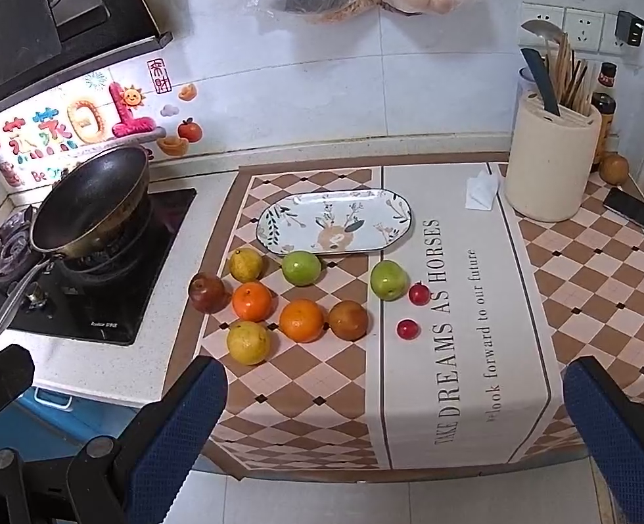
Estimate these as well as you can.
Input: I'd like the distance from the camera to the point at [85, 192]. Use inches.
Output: The point at [85, 192] sits about 32.2 inches away.
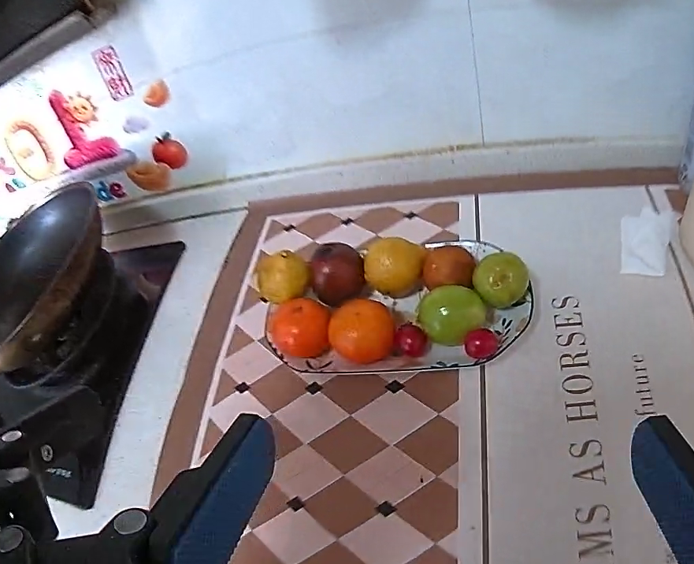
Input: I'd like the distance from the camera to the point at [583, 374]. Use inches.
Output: The point at [583, 374] sits about 15.8 inches away.
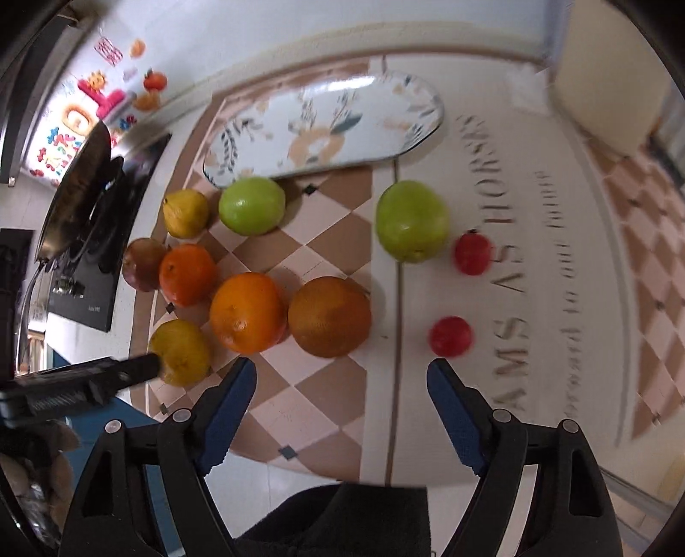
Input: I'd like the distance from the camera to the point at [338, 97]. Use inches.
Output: The point at [338, 97] sits about 9.4 inches away.
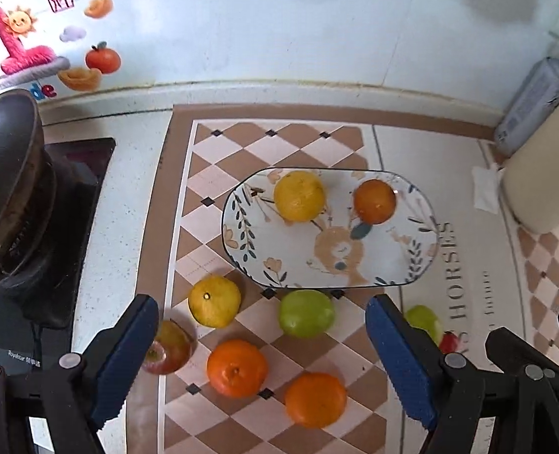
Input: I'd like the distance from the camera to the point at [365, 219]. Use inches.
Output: The point at [365, 219] sits about 14.7 inches away.
